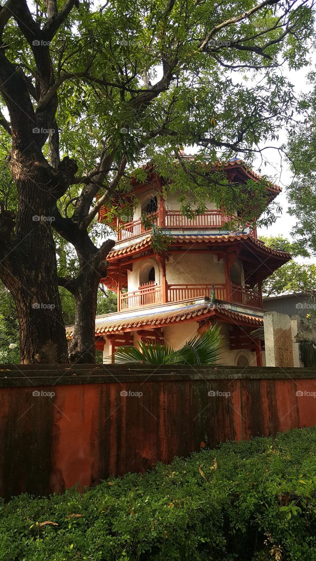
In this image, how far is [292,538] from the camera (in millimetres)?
3029

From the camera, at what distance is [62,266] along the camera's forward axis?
8742 mm

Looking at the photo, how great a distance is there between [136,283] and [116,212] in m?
7.28

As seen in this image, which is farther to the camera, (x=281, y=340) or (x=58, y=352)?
(x=281, y=340)

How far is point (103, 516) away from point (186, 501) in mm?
581

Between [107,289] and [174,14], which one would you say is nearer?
[174,14]

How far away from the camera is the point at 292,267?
86.2ft

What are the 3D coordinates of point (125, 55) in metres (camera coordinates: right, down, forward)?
(-0.54, -3.81, 6.89)

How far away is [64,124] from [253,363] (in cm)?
1088

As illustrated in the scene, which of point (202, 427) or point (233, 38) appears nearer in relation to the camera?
point (202, 427)

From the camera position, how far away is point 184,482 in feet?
10.5

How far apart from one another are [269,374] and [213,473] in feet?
9.09

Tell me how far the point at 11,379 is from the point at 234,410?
2.93 m

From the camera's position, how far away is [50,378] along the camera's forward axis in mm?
3467

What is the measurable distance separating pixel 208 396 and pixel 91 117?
7129 millimetres

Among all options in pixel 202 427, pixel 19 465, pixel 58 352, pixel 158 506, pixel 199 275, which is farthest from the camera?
pixel 199 275

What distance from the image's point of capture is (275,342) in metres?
7.70

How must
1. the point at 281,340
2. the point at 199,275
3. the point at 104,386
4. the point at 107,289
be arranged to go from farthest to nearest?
the point at 107,289 → the point at 199,275 → the point at 281,340 → the point at 104,386

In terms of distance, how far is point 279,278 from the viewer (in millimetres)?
26375

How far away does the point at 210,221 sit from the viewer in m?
15.4

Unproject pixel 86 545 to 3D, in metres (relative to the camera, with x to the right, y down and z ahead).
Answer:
(-0.38, 1.41, 2.16)

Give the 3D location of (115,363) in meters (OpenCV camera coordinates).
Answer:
(-0.52, 1.01, 4.95)

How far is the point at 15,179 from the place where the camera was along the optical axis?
6.10 metres
